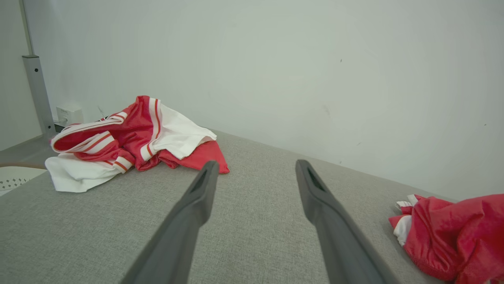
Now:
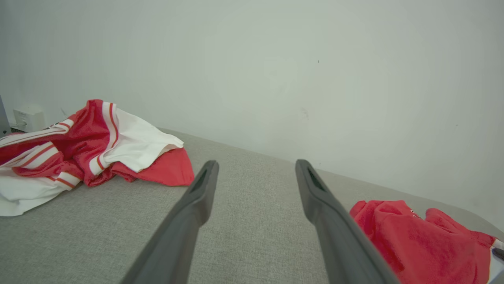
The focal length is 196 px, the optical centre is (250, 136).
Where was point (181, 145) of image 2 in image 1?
[214, 138]
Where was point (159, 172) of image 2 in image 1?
[197, 160]
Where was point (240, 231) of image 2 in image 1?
[271, 214]
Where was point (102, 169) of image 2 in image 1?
[151, 155]
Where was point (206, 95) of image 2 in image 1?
[231, 94]
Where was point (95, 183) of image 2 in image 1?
[144, 168]
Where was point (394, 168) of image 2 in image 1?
[419, 169]
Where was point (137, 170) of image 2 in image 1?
[180, 157]
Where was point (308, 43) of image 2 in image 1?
[331, 43]
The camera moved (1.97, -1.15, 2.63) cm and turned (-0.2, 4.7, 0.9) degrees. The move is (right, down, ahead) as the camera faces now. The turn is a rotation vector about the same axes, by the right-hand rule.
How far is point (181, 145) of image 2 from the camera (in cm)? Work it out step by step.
Match in image 1: (214, 138)
Lens distortion: small
Without the rotation = (214, 138) rotated by (0.2, -4.7, -0.9) degrees = (197, 138)
Disparity in x = 197 - 181 = 16 px
Pixels from centre = 197 - 250 = -53 px
Depth = (focal length × move right - pixels from centre × move ahead) / disparity = (196 × 1.97 - (-53) × 2.63) / 16 = (386.12 - (-139.39)) / 16 = 525.51 / 16 = 32.8 cm
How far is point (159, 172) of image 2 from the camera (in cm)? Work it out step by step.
Match in image 1: (197, 160)
Lens distortion: small
Without the rotation = (197, 160) rotated by (0.2, -4.7, -0.9) degrees = (180, 161)
Disparity in x = 180 - 159 = 21 px
Pixels from centre = 180 - 250 = -70 px
Depth = (focal length × move right - pixels from centre × move ahead) / disparity = (196 × 1.97 - (-70) × 2.63) / 21 = (386.12 - (-184.1)) / 21 = 570.22 / 21 = 27.2 cm
